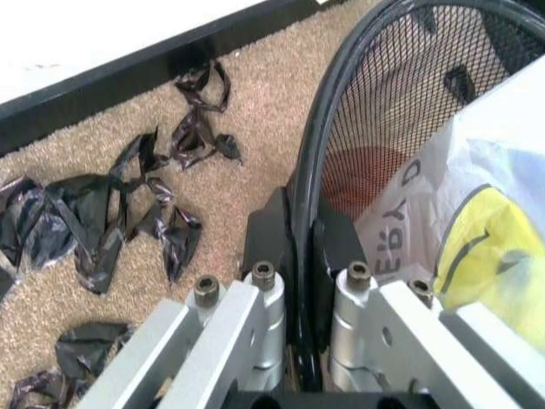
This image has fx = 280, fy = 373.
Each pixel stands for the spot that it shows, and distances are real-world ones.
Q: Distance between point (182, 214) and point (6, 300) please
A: 17.5cm
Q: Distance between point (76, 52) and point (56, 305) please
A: 18.6cm
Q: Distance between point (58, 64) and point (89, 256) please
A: 14.3cm
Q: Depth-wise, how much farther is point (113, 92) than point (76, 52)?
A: 5.6cm
